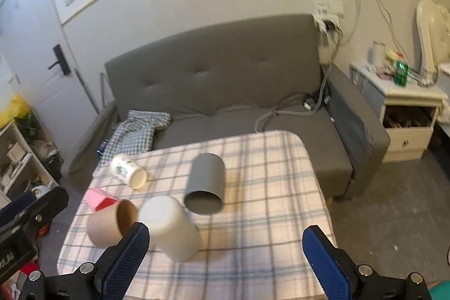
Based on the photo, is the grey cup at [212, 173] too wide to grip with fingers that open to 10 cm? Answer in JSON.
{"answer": false}
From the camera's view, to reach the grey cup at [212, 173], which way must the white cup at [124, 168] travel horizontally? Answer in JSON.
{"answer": "right"}
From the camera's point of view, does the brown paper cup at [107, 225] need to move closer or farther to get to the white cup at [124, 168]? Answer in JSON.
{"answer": "farther"}
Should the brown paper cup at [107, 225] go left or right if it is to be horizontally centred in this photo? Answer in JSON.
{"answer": "right"}
